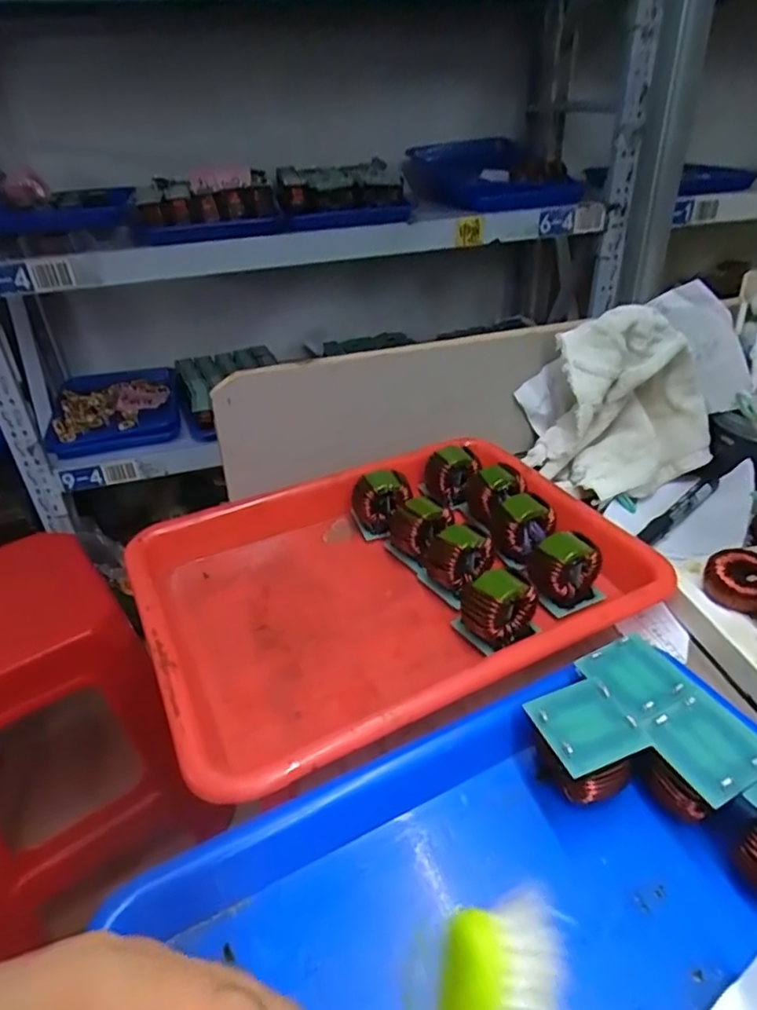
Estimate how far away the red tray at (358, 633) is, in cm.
44.1
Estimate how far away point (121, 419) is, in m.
1.31
